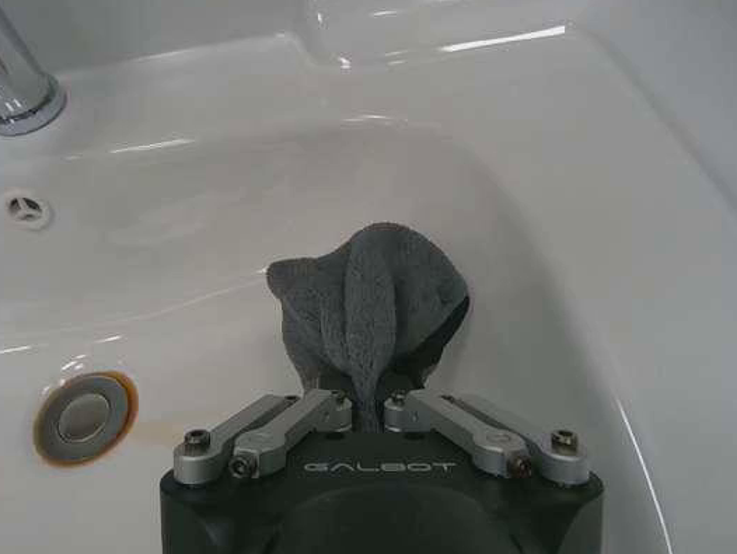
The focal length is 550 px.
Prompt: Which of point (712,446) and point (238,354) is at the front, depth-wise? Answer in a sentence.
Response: Of the two, point (712,446) and point (238,354), the one nearest the camera is point (712,446).

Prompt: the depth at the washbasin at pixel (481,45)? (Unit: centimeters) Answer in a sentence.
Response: The estimated depth of the washbasin at pixel (481,45) from the camera is 32.6 centimeters.

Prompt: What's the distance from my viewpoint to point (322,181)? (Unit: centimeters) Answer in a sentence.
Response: Point (322,181) appears at a camera distance of 31.9 centimeters.

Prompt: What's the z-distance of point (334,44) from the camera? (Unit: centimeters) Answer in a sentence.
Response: From where the picture was taken, point (334,44) is about 33.7 centimeters away.

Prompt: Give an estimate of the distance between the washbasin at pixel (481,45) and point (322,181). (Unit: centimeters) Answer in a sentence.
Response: The distance of the washbasin at pixel (481,45) from point (322,181) is about 12.6 centimeters.

